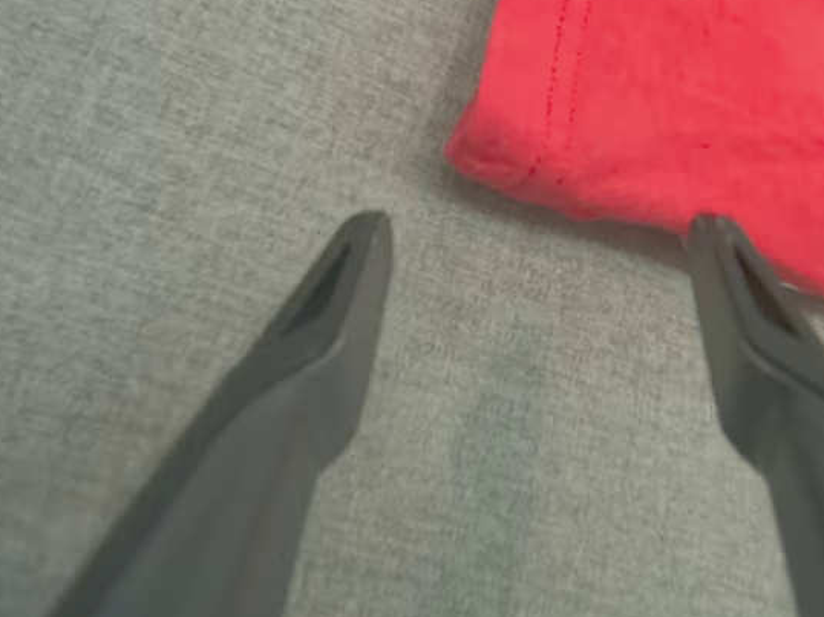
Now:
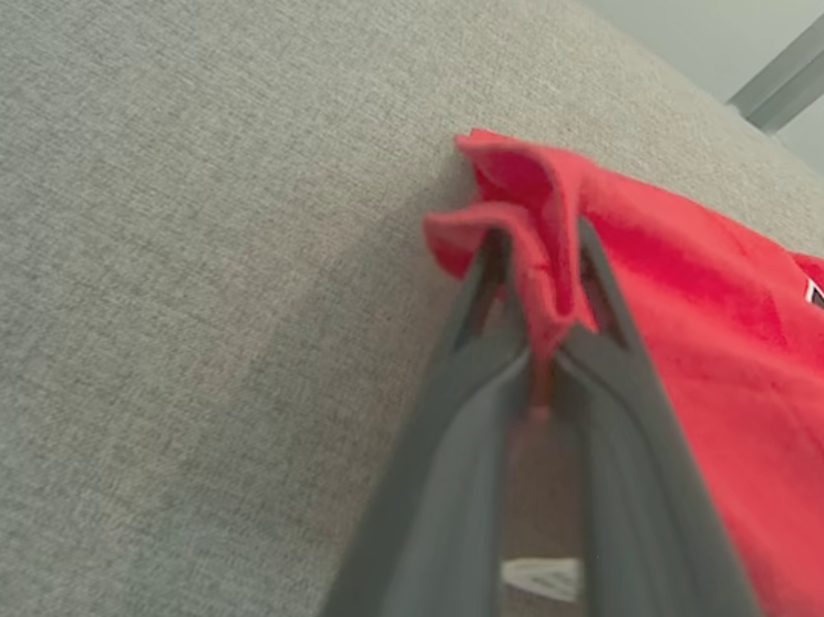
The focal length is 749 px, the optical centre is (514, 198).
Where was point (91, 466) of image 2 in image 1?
[65, 131]
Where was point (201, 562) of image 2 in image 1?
[228, 247]
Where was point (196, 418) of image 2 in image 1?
[201, 75]
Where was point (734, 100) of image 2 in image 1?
out of view
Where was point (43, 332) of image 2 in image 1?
out of view
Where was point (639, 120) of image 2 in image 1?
out of view
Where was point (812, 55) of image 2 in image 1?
out of view
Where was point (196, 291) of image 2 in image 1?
out of view
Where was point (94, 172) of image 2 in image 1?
out of view
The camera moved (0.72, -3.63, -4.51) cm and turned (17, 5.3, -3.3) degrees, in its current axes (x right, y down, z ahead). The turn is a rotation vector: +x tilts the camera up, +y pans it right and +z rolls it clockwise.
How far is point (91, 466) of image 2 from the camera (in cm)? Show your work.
Same point in image 1: (65, 131)
Lens distortion: small
Corrected for the turn = (65, 131) rotated by (-17, -5.3, 3.3) degrees = (-44, 328)
Disparity in y = 328 - 466 = -138 px
Pixels from centre = 328 - 198 = 130 px
Depth = (focal length * move down - pixels from centre * move ahead) / disparity = (749 * (-3.63) - 130 * (-4.51)) / (-138) = (-2718.87 - (-586.3)) / (-138) = -2132.57 / (-138) = 15.5 cm
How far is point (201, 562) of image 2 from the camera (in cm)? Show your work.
Same point in image 1: (228, 247)
Lens distortion: small
Corrected for the turn = (228, 247) rotated by (-17, -5.3, 3.3) degrees = (114, 468)
Disparity in y = 468 - 562 = -94 px
Pixels from centre = 468 - 198 = 270 px
Depth = (focal length * move down - pixels from centre * move ahead) / disparity = (749 * (-3.63) - 270 * (-4.51)) / (-94) = (-2718.87 - (-1217.7)) / (-94) = -1501.17 / (-94) = 16.0 cm
